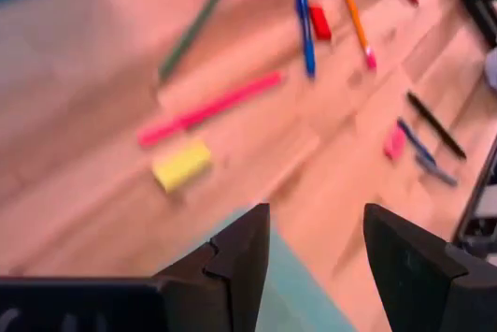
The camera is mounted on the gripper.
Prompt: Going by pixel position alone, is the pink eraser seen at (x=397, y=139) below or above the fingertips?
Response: above

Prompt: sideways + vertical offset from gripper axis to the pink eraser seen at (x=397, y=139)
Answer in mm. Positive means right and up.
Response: [127, -49]

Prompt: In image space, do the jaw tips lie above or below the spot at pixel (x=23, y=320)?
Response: above

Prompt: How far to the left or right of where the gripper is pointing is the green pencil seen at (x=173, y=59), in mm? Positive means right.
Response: -123

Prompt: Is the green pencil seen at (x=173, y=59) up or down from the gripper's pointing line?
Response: up

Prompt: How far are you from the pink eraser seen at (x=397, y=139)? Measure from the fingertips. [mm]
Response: 326

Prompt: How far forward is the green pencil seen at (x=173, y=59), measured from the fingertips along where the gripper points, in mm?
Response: 197

